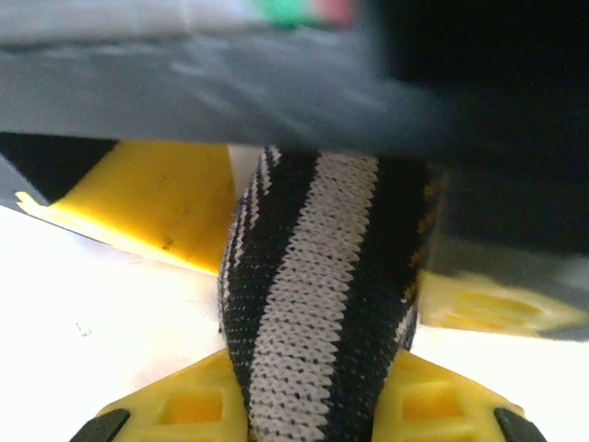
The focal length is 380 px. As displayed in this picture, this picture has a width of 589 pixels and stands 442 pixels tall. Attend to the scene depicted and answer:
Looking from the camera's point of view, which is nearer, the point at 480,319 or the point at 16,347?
the point at 480,319

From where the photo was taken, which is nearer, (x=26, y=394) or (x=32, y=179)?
(x=32, y=179)

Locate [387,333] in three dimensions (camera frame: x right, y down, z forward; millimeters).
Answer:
(15, 18, 61)

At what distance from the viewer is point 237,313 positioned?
6.6 centimetres

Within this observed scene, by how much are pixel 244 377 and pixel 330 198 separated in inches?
1.31

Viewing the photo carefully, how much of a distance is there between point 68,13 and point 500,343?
0.140 m

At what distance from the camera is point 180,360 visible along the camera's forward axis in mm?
110

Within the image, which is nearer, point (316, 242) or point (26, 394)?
point (316, 242)

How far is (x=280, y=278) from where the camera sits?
0.062m

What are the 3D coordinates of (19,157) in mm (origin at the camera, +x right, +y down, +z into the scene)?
(-46, -11, 62)

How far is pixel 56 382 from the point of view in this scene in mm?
104

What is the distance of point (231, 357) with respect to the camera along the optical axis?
0.067 metres

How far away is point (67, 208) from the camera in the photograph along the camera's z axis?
72 millimetres

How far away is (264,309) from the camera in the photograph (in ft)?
0.204

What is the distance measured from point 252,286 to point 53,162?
0.043 meters

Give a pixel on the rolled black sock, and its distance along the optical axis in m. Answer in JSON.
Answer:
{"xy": [315, 305], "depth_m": 0.060}

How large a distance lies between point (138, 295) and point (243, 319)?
0.063 m

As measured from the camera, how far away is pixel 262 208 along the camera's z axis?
0.228ft
